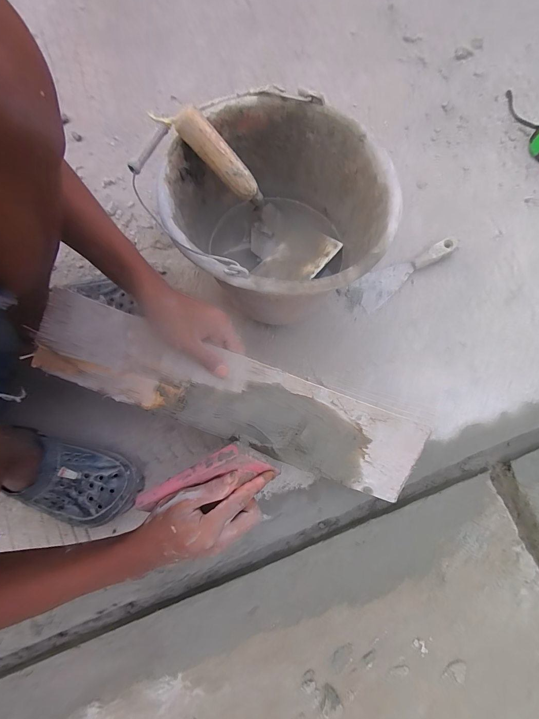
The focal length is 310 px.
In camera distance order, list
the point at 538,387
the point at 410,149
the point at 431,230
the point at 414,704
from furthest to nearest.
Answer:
the point at 410,149 > the point at 431,230 > the point at 538,387 > the point at 414,704

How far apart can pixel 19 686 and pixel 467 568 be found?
0.658 meters

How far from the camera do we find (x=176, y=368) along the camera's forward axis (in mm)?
374

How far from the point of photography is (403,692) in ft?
1.158

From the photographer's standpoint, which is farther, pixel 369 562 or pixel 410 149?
pixel 410 149

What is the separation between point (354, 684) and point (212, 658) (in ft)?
0.650

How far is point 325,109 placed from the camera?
16.59 inches

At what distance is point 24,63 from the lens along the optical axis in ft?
0.593

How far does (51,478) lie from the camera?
41.0 centimetres

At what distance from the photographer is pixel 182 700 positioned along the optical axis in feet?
1.181

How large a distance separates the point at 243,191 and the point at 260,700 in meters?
0.685

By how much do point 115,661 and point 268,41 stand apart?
1.161 m

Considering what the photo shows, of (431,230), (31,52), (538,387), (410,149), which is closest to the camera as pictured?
(31,52)

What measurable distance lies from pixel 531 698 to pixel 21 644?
2.342 feet

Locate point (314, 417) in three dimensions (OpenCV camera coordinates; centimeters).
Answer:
(5.7, 8.1, 38.5)

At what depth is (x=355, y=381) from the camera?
1.717 feet

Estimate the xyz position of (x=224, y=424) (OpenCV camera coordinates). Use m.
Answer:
(-0.058, 0.089, 0.382)

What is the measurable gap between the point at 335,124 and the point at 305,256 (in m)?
0.158

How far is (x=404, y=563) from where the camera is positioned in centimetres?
42.6

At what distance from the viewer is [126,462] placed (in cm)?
45.4

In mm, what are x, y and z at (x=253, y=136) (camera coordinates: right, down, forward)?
(-22, -294, 464)

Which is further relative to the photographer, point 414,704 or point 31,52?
point 414,704
